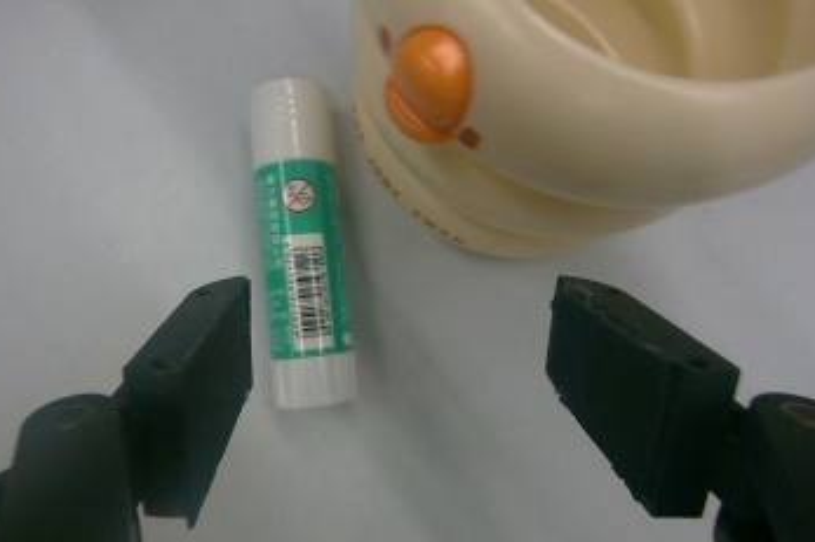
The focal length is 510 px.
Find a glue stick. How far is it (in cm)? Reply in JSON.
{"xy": [304, 247], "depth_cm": 14.4}
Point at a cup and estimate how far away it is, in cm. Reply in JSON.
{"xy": [609, 118], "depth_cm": 7.3}
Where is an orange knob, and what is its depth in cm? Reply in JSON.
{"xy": [428, 80], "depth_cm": 7.8}
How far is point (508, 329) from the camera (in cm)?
16.7
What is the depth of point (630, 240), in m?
0.169
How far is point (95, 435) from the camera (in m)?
0.061
